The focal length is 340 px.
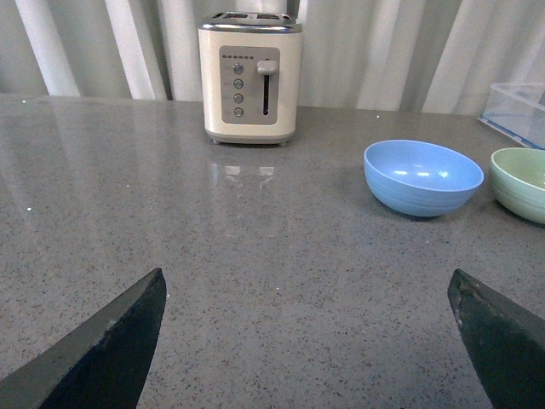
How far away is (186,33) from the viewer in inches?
27.95

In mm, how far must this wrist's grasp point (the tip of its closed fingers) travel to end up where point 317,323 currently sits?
187

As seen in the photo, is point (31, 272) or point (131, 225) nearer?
point (31, 272)

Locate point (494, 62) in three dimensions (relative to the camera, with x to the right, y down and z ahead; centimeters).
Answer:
(49.2, -32.5, 74.6)

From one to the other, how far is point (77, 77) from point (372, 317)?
0.828 meters

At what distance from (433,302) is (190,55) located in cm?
68.1

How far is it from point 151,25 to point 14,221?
0.539 meters

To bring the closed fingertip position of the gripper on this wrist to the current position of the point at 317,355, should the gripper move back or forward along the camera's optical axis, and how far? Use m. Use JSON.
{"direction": "forward", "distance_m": 0.146}

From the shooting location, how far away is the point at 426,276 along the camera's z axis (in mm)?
324

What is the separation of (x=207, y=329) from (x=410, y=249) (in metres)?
0.225

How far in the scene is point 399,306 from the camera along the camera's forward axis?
0.291 metres

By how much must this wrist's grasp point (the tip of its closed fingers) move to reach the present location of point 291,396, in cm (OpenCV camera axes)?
(0.4, 10.1, 11.9)

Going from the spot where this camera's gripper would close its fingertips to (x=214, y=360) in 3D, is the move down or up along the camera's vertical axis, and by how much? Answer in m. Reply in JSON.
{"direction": "down", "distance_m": 0.087}

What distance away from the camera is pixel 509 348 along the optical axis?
7.8 cm

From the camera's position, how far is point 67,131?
607 mm

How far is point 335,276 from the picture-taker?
0.322 meters

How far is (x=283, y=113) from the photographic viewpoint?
53.7 centimetres

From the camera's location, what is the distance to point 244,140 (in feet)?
1.841

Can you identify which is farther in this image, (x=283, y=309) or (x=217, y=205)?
(x=217, y=205)

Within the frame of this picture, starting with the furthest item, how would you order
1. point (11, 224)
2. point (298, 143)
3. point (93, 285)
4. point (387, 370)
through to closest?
point (298, 143)
point (11, 224)
point (93, 285)
point (387, 370)

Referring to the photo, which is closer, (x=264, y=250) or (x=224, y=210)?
(x=264, y=250)

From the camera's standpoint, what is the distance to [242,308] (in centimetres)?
28.5

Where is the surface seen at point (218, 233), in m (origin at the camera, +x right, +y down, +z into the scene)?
(-0.059, 0.026, 0.376)

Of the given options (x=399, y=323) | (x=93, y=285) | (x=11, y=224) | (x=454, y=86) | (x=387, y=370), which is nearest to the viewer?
(x=387, y=370)

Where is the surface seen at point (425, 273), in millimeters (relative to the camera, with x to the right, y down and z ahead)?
(148, 62, 327)

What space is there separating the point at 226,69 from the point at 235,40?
41 millimetres

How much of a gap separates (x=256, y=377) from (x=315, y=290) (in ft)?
0.319
